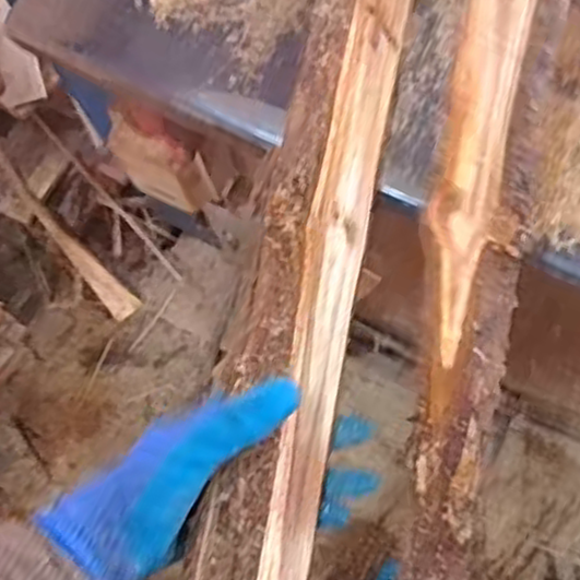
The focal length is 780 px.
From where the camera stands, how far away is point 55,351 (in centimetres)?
144.0

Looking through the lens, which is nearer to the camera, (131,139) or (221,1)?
(221,1)

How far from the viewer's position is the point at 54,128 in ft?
4.41

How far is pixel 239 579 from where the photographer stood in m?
0.43

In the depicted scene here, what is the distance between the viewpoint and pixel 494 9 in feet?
1.39

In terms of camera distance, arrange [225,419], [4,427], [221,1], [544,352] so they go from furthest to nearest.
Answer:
[4,427] > [544,352] > [221,1] > [225,419]

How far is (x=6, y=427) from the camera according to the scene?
1439 mm

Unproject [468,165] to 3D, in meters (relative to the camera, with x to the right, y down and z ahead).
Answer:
(0.099, -0.069, 0.429)

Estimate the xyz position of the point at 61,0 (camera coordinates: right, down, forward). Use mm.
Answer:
(-160, -205, 589)

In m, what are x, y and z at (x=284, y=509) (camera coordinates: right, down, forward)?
(-0.003, 0.126, 0.448)

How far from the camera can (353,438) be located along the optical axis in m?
0.50

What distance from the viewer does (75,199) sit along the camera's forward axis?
1.36 m

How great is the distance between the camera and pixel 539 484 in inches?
48.66

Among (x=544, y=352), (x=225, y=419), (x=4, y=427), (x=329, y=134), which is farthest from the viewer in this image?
(x=4, y=427)

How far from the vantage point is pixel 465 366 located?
16.82 inches

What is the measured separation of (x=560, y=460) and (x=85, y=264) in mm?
847

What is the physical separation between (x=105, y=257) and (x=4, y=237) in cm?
20.9

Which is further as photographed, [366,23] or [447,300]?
[366,23]

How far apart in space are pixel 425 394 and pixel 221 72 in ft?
0.89

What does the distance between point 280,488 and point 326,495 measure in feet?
0.16

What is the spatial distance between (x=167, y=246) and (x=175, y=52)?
2.675ft

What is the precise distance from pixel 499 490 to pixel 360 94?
0.92 meters

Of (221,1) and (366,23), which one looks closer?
(366,23)
